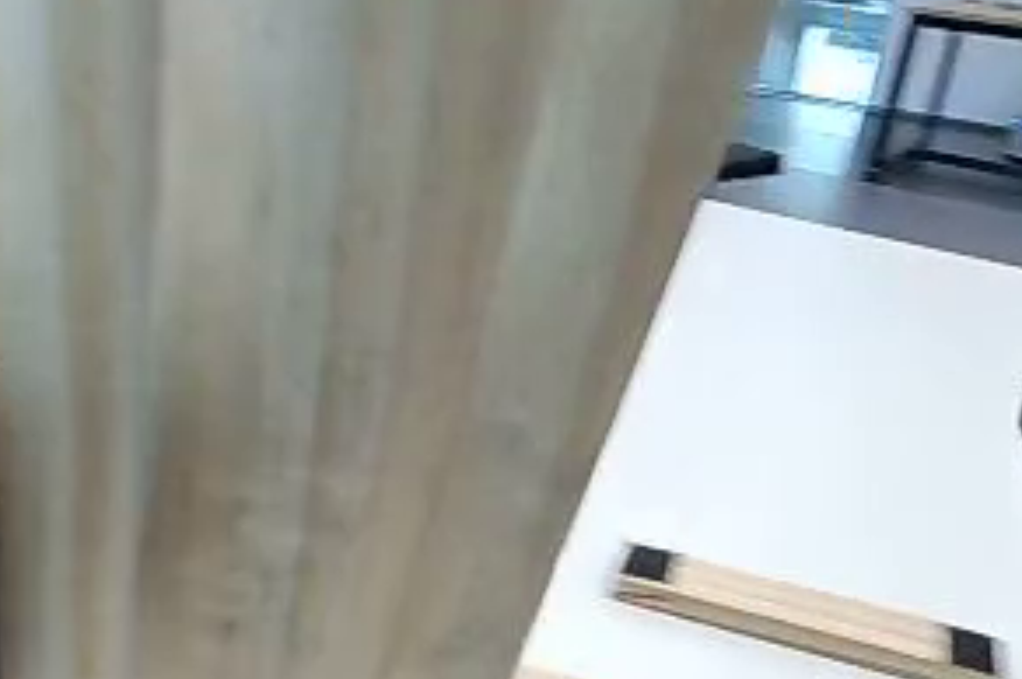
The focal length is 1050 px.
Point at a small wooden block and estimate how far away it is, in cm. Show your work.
Pixel: (785, 614)
Edge pixels: (621, 570), (1000, 671)
Size in pixels = √((1000 - 621)² + (671 - 570)²) = 392 px
Actual size ≈ 13.9 cm
Distance from the camera = focal length · actual size / size in pixels = 1050 · 13.9 / 392 = 37.2 cm
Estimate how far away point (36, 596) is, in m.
0.073
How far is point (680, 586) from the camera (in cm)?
40.0
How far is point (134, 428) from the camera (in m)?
0.065
